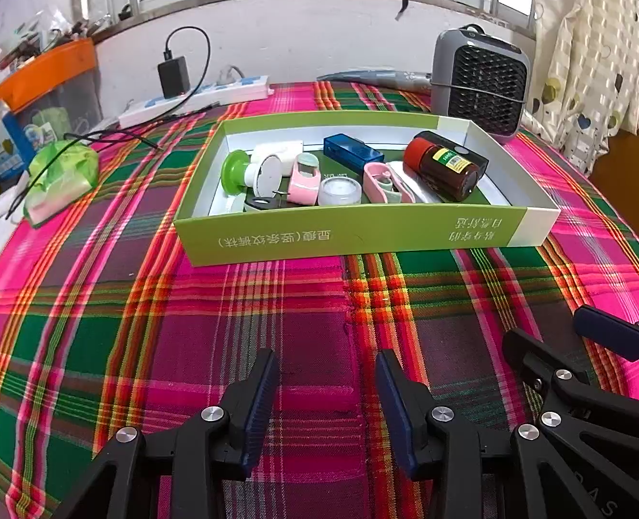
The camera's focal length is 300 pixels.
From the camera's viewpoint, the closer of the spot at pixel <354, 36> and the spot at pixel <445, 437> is the spot at pixel <445, 437>.
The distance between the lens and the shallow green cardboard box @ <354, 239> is 16 cm.
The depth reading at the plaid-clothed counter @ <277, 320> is 14 cm.
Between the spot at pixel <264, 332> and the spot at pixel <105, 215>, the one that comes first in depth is the spot at pixel <264, 332>.
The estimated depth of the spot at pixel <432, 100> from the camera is 28 cm.
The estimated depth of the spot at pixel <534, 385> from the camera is 9 cm.
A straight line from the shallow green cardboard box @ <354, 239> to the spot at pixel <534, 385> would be 11 cm long.
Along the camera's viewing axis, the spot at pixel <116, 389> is 11 cm out.
